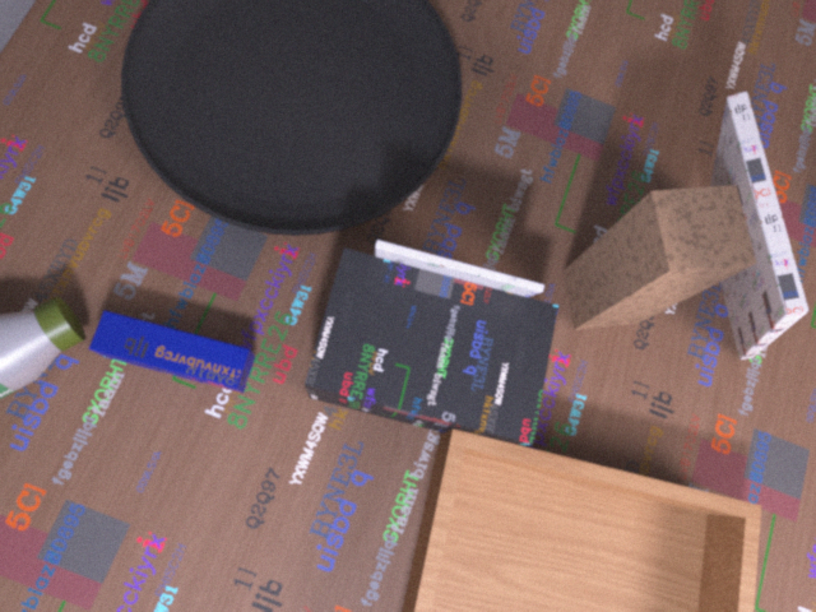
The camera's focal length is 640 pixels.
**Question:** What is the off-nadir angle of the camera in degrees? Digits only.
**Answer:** 16

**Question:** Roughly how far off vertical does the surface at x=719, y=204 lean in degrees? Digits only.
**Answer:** 90

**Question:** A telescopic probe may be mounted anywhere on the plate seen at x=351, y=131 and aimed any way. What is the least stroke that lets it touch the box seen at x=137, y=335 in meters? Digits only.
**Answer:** 0.08

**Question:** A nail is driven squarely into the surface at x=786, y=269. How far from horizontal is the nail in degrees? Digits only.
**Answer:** 63

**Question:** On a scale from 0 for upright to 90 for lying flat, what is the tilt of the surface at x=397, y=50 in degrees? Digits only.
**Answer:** 90

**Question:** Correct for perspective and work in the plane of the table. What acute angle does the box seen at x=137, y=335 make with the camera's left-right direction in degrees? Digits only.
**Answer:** 14

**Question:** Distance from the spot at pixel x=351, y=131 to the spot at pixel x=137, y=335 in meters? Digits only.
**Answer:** 0.20

